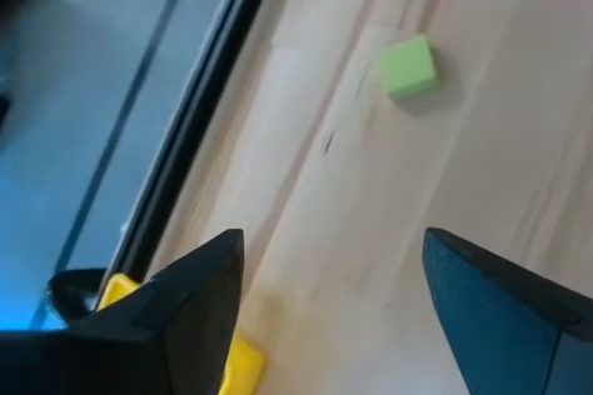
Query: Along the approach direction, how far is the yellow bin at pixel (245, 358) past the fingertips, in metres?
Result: About 0.094 metres along the axis.
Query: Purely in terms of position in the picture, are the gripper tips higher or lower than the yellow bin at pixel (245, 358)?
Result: The gripper tips are higher in the picture.
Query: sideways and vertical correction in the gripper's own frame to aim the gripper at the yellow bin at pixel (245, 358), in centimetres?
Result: It's 4.5 centimetres left and 12.8 centimetres down in the gripper's frame.
